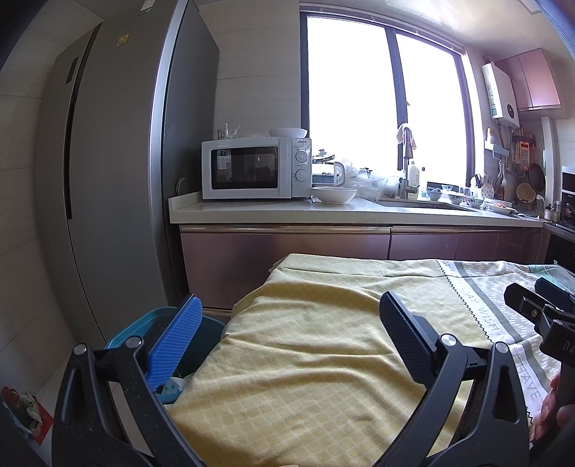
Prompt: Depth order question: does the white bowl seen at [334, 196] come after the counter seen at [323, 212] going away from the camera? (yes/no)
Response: yes

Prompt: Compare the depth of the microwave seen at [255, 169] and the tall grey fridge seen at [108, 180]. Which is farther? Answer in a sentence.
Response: Measured from the camera, the farther of the microwave seen at [255, 169] and the tall grey fridge seen at [108, 180] is the microwave.

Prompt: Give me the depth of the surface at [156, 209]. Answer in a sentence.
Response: The z-distance from the camera to the surface at [156, 209] is 60.3 centimetres.

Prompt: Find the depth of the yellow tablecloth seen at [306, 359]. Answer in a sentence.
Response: The yellow tablecloth seen at [306, 359] sits 21.4 centimetres from the camera.

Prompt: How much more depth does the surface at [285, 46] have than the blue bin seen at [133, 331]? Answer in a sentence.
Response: The surface at [285, 46] sits deeper in the scene than the blue bin seen at [133, 331], by 70.4 centimetres.

